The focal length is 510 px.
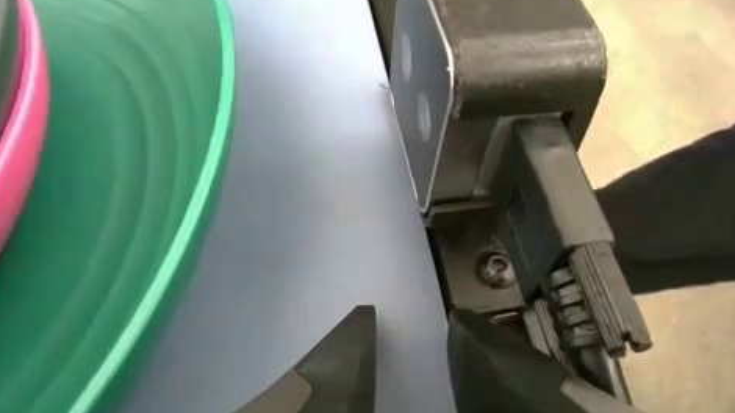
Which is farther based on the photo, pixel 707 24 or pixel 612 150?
pixel 707 24

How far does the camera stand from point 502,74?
7.9 cm

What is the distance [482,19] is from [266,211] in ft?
0.247

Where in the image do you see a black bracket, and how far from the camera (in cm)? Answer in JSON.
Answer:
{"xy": [487, 60], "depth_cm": 7.9}

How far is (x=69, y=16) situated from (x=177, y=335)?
113 mm

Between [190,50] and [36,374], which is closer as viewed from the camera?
[36,374]

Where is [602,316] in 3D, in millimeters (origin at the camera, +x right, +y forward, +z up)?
(33, 70, -16)

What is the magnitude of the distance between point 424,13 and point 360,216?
5.6 cm

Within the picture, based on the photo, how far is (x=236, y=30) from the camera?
18.1cm

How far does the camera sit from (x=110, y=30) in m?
0.158

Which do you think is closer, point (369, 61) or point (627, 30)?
point (369, 61)

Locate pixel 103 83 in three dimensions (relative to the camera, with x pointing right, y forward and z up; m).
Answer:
(-0.078, 0.151, 0.036)

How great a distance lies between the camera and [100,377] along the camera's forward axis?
0.070m

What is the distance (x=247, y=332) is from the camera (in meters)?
0.116

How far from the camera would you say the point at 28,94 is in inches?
4.19

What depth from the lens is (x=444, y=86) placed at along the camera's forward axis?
0.085 m

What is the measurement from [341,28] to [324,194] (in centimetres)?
7.0

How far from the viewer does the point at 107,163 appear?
0.137 m
